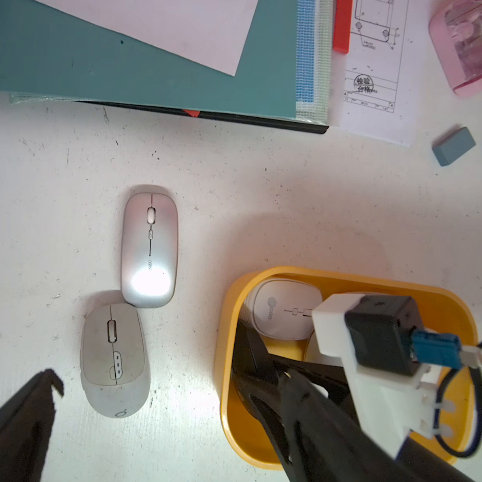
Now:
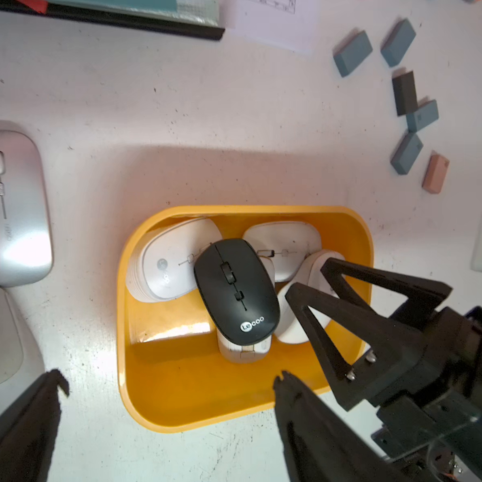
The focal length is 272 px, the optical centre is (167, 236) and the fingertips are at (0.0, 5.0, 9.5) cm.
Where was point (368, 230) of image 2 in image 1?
[471, 316]
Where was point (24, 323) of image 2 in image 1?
[143, 338]
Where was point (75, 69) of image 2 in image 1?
[208, 152]
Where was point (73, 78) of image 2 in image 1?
[206, 158]
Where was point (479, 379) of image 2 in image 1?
out of view
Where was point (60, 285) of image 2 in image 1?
[172, 313]
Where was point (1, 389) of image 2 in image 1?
[127, 387]
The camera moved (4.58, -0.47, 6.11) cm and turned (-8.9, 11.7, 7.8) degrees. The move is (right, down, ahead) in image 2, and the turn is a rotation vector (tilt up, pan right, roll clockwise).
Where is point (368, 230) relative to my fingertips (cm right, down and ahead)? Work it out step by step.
In image 1: (471, 316)
Lens distortion: small
Without the rotation = (471, 316) rotated by (8.9, -11.7, -7.8) degrees = (368, 232)
Shift in y = 232 - 230 = 2 px, too small to triangulate
Depth by eye ≈ 25.8 cm
Right of the camera = (x - centre x) × depth / focal length = (368 - 167) × 25.8 / 272 = 19.1 cm
Down from the camera = (y - centre y) × depth / focal length = (230 - 236) × 25.8 / 272 = -0.6 cm
From the fingertips = (right, down, depth) - fingertips = (19.1, -0.6, 25.8) - (0.0, 5.0, 9.5) = (19.1, -5.6, 16.3) cm
If I closed now, would that point be between the fingertips? no
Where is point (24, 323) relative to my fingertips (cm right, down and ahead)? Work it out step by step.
In image 1: (143, 338)
Lens distortion: small
Without the rotation = (143, 338) rotated by (8.9, -11.7, -7.8) degrees = (99, 301)
Shift in x = 99 - 24 = 75 px
Pixels from centre = 99 - 167 = -68 px
Depth = (focal length × move right - pixels from centre × move ahead) / shift = (272 × 4.58 - (-68) × 6.11) / 75 = (1245.76 - (-415.48)) / 75 = 1661.24 / 75 = 22.1 cm
Right of the camera ≈ -11.7 cm
Down from the camera ≈ 6.6 cm
From the fingertips = (right, down, depth) - fingertips = (-11.7, 6.6, 22.1) - (0.0, 5.0, 9.5) = (-11.7, 1.6, 12.6) cm
If I closed now, would that point be between the fingertips? no
